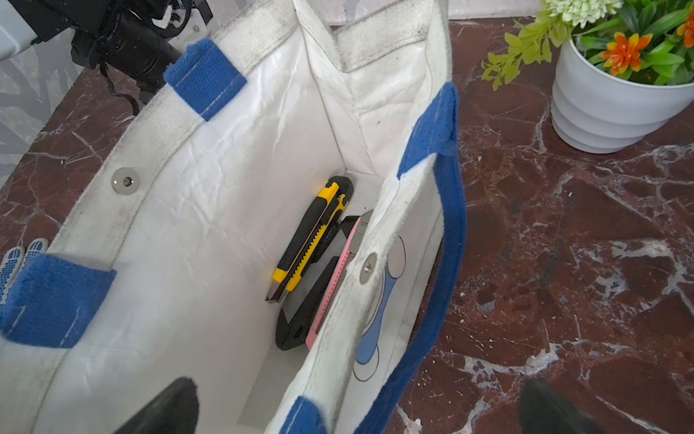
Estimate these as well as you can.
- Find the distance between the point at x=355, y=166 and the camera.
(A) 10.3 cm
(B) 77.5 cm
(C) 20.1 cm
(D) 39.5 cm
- (D)
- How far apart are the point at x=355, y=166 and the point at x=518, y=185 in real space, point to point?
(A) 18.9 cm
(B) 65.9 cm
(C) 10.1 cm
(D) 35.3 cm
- (A)
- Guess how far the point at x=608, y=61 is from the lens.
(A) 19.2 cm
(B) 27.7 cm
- (B)
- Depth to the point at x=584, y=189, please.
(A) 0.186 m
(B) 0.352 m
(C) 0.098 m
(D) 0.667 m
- (B)
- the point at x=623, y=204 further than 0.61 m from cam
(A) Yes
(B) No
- (B)
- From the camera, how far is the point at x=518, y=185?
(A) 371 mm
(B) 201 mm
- (A)
